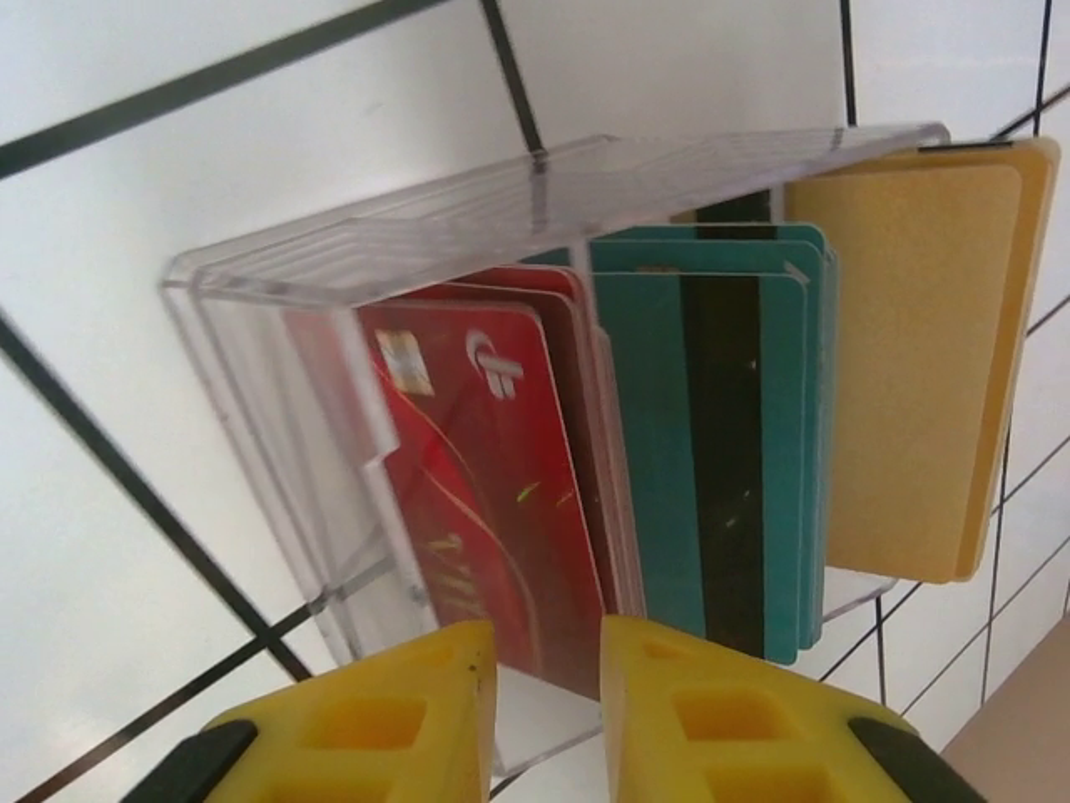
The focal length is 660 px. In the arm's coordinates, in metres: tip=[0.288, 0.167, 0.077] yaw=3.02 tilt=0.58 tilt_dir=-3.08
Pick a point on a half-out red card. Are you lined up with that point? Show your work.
Half-out red card: pixel (462, 367)
Going straight down, the gripper lands at: (461, 560)
Offset right in the image ≈ -0.001 m
Offset up in the image ≈ 0.037 m
Image right, in the arm's axes = (cos(yaw), sin(yaw)) = (cos(3.02), sin(3.02)) = (-0.993, 0.121)
Image up, in the arm's axes = (-sin(yaw), cos(yaw)) = (-0.121, -0.993)
Move = offset right · image right + offset up · image up = -0.001 · (-0.993, 0.121) + 0.037 · (-0.121, -0.993) = (-0.003, -0.037) m
New position = tip + move = (0.288, 0.167) + (-0.003, -0.037) = (0.285, 0.130) m
Length of the move = √((-0.003)² + (-0.037)²) = 0.037 m
Lined up (within 0.02 m)? 0.037 ≥ 0.02, so no
